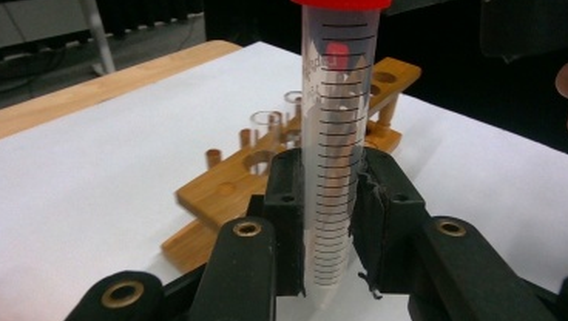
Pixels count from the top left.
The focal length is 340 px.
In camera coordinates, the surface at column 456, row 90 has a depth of 0.765 metres.
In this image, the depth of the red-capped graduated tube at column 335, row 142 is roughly 0.076 metres.
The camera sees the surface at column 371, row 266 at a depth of 0.078 metres.
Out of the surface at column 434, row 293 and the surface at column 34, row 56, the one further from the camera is the surface at column 34, row 56.
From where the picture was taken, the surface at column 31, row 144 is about 0.321 metres away.
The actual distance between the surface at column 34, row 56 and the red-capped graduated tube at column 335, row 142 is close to 2.300 metres.
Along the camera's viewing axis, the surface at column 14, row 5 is 1.374 metres out.
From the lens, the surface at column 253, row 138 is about 0.180 metres away.
